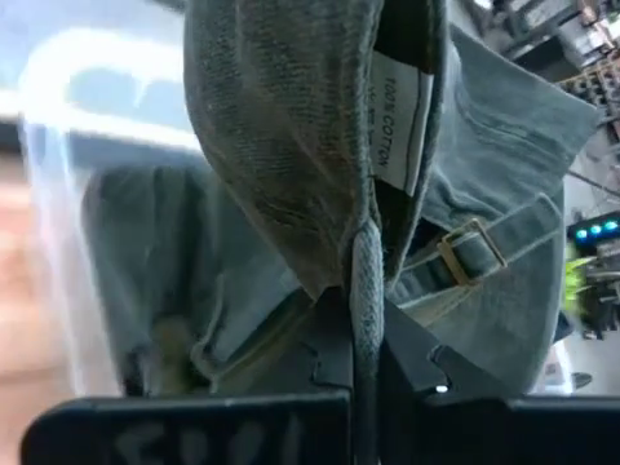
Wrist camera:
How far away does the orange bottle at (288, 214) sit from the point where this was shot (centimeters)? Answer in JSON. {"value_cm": null}
Estimate how far from the lens the hat at (363, 277) is. I need it in centimeters. Answer in JSON. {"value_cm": 8.6}
